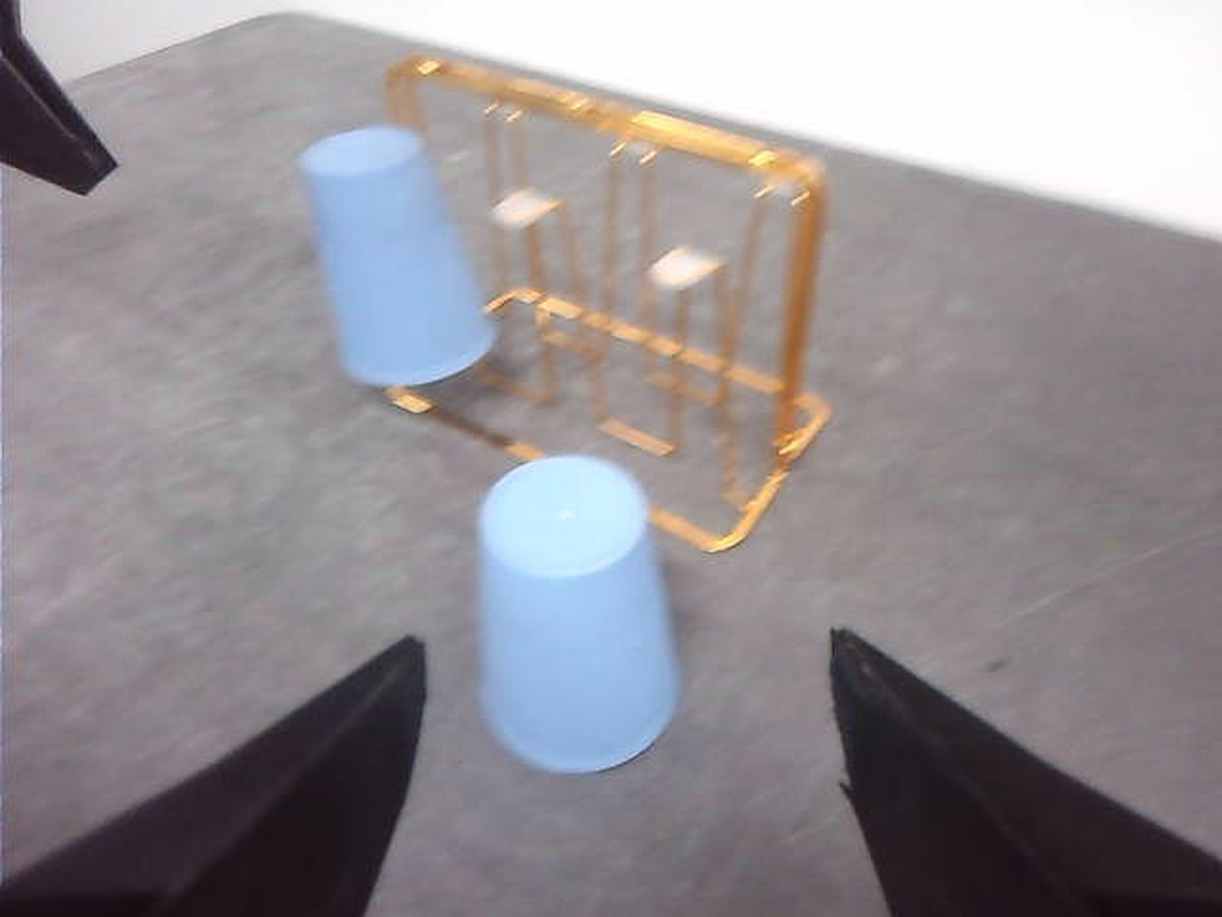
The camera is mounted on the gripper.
wondering how long the cup at pixel [413, 325] is
[A] 18.4 cm [B] 12.2 cm [C] 27.9 cm
-> B
How wide do my fingers need to spread to hold the cup at pixel [413, 325]?
[A] 6.6 cm [B] 14.7 cm [C] 9.8 cm [D] 22.0 cm
-> A
From where this photo was taken, how far away is the cup at pixel [413, 325]?
[A] 63.0 cm [B] 19.4 cm [C] 28.8 cm [D] 42.6 cm
-> D
